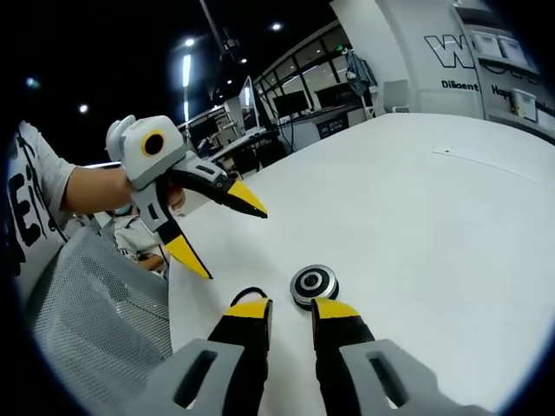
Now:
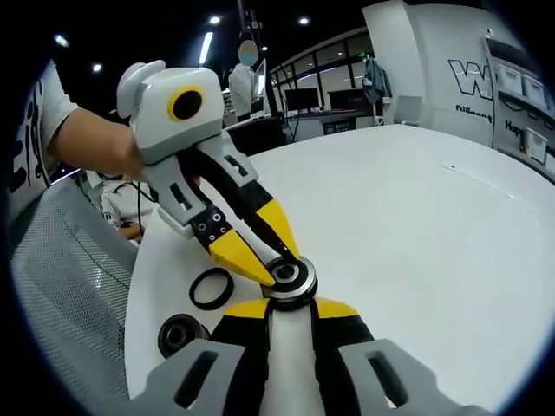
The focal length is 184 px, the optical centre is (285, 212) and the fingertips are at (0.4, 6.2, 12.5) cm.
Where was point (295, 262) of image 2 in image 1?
[317, 270]
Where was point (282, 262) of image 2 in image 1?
[307, 272]
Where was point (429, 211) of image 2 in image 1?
[428, 202]
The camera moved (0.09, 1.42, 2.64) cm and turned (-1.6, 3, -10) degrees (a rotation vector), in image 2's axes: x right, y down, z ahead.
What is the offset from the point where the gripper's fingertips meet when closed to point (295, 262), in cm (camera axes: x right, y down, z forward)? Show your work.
In image 1: (317, 270)
Lens distortion: small
With the camera's turn undone = (317, 270) rotated by (1.6, -3, 10) degrees = (297, 268)
Parallax in y = 268 - 262 = 6 px, too small to triangulate
Estimated depth ≈ 13.2 cm
Right of the camera = (x - centre x) × depth / focal length = (295 - 285) × 13.2 / 184 = 0.7 cm
Down from the camera = (y - centre y) × depth / focal length = (262 - 212) × 13.2 / 184 = 3.6 cm
Offset = (right, down, depth) - fingertips = (0.7, 3.6, 13.2) - (0.4, 6.2, 12.5) = (0.3, -2.6, 0.7) cm
Between the fingers? no
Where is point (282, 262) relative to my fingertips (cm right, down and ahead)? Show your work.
In image 1: (307, 272)
Lens distortion: small
With the camera's turn undone = (307, 272) rotated by (1.6, -3, 10) degrees = (287, 268)
Parallax in y = 268 - 262 = 6 px, too small to triangulate
Estimated depth ≈ 13.6 cm
Right of the camera = (x - centre x) × depth / focal length = (282 - 285) × 13.6 / 184 = -0.2 cm
Down from the camera = (y - centre y) × depth / focal length = (262 - 212) × 13.6 / 184 = 3.7 cm
Offset = (right, down, depth) - fingertips = (-0.2, 3.7, 13.6) - (0.4, 6.2, 12.5) = (-0.6, -2.5, 1.1) cm
Between the fingers? no
